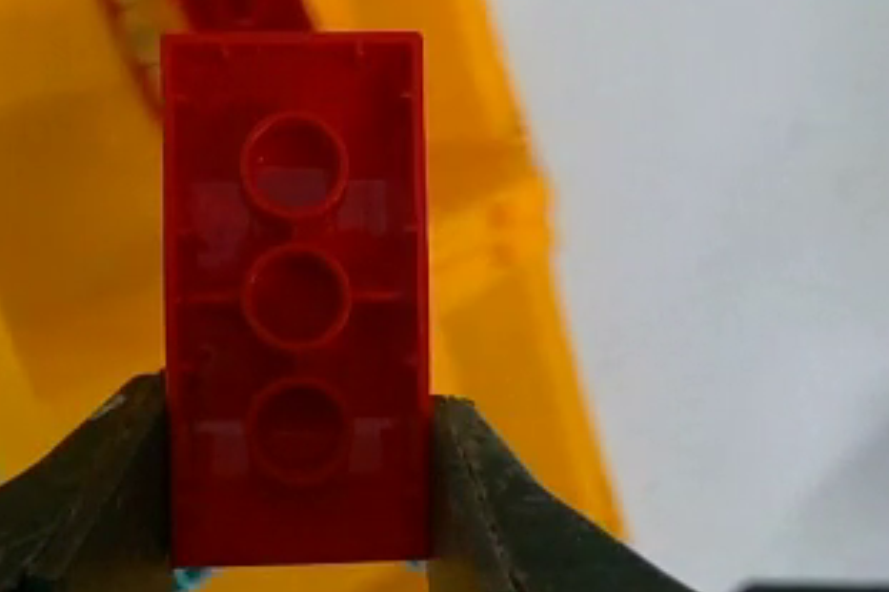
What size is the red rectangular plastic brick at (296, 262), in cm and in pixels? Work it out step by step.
Actual size ≈ 6.3 cm
Opposite edges: (294, 31), (300, 561)
Apparent size = √((300 − 294)² + (561 − 31)²) = 530 px
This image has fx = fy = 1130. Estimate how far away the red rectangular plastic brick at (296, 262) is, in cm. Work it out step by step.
Distance from the camera = focal length × actual size ÷ apparent size = 1130 × 6.3 ÷ 530 = 13.4 cm
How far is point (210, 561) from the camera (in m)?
0.130
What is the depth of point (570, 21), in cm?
37.9
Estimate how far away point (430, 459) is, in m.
0.132
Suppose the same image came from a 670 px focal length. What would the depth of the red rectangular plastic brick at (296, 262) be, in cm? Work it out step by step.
Distance from the camera = focal length × actual size ÷ apparent size = 670 × 6.3 ÷ 530 = 8.0 cm
